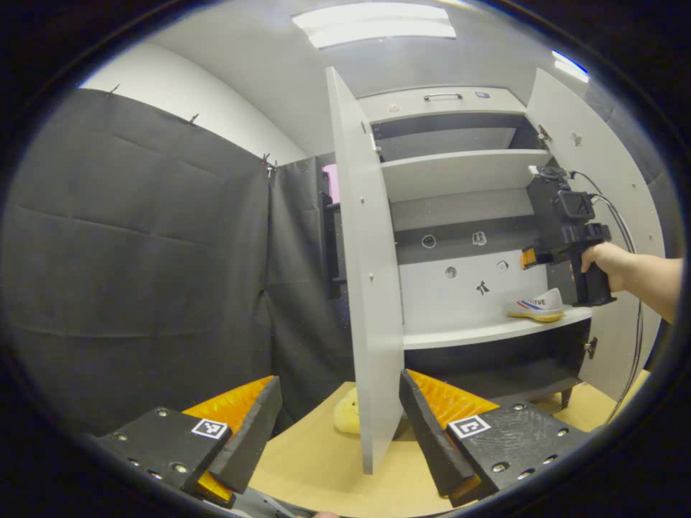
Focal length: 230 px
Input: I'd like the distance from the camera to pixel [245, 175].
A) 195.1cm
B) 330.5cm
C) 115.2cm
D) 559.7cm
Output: C
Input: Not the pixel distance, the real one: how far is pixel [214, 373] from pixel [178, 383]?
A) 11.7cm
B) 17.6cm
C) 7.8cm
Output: B
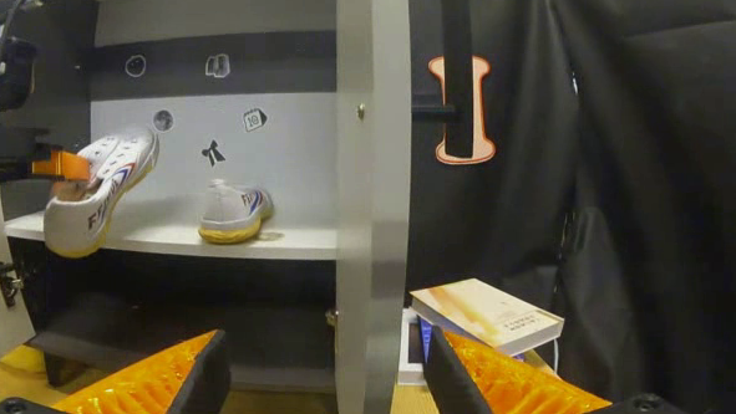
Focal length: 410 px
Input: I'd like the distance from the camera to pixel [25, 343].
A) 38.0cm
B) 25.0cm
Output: A
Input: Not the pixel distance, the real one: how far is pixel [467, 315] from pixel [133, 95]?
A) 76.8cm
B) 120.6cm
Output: A
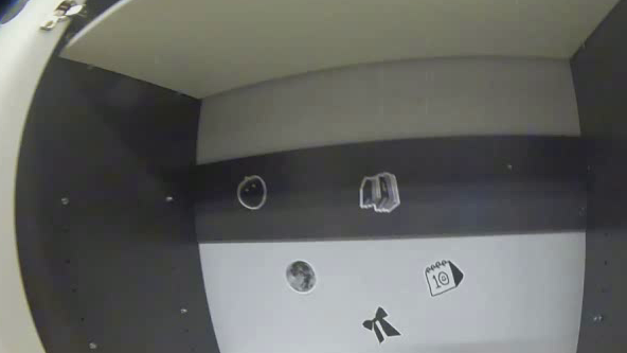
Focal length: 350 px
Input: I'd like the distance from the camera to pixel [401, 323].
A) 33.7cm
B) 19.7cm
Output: A
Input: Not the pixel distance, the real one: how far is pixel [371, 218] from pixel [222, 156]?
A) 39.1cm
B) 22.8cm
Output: B
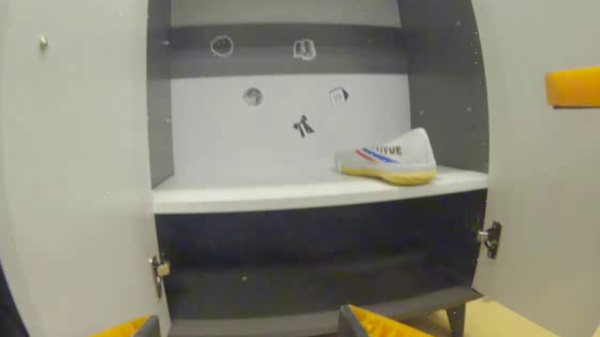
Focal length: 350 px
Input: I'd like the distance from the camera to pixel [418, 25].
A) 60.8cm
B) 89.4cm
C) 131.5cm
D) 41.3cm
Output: A
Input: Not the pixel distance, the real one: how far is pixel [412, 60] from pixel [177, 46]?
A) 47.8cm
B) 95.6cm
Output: A
